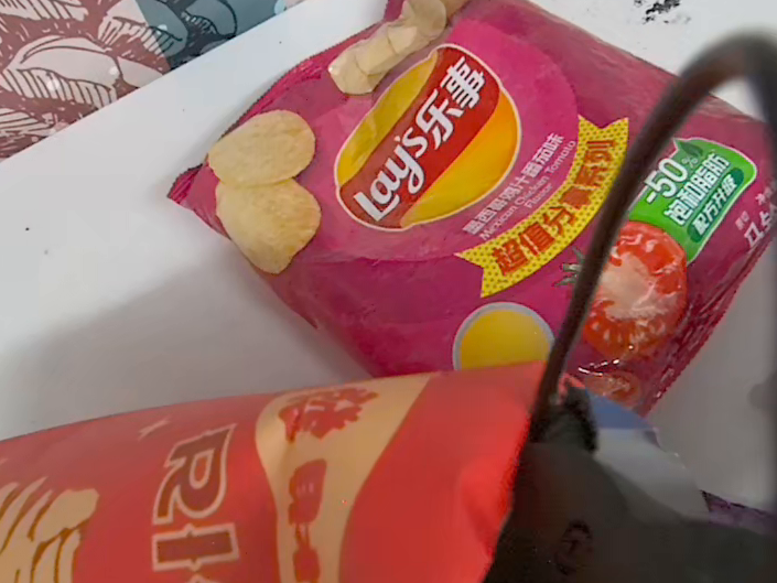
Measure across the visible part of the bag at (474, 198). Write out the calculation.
Physical size ≈ 24.5 cm
Edges: (271, 87), (712, 328)
Apparent size = √((712 − 271)² + (328 − 87)²) = 503 px
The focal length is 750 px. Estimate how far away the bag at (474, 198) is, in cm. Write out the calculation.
Depth = focal length × physical size ÷ apparent size = 750 × 24.5 ÷ 503 = 36.5 cm
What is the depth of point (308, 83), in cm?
40.6
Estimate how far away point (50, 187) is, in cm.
46.0
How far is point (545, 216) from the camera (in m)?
0.308
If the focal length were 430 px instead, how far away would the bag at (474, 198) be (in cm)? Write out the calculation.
Depth = focal length × physical size ÷ apparent size = 430 × 24.5 ÷ 503 = 20.9 cm
